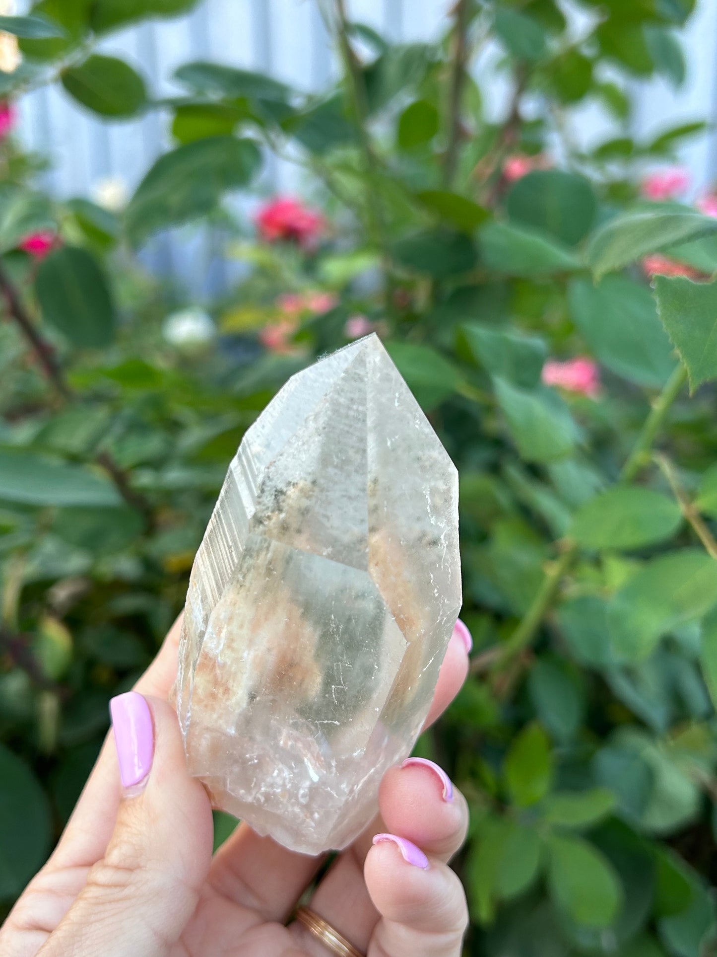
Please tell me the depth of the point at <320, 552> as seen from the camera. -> 22.4 cm.
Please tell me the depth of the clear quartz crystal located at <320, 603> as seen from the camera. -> 22.6 cm.
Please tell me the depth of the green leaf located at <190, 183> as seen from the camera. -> 37.4 cm.
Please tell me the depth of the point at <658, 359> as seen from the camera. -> 33.8 cm.
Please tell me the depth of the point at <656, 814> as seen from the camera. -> 40.1 cm.
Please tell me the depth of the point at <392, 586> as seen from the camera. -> 22.9 cm.
